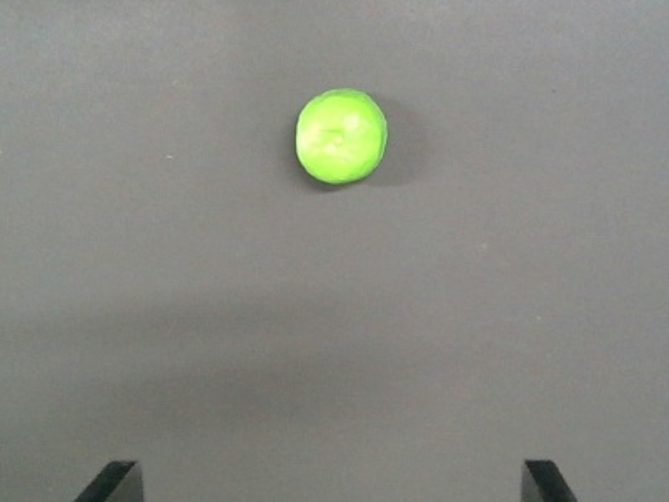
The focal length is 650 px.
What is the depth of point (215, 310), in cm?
59.5
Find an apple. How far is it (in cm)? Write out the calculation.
Pixel: (343, 137)
Opposite edges: (341, 88), (341, 185)
Span in pixels = 185 − 88 = 97 px
Actual span ≈ 7.3 cm
Distance = focal length × actual span / span in pixels = 650 × 7.3 / 97 = 48.9 cm
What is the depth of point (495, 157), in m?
0.56
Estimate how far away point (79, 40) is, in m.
0.54
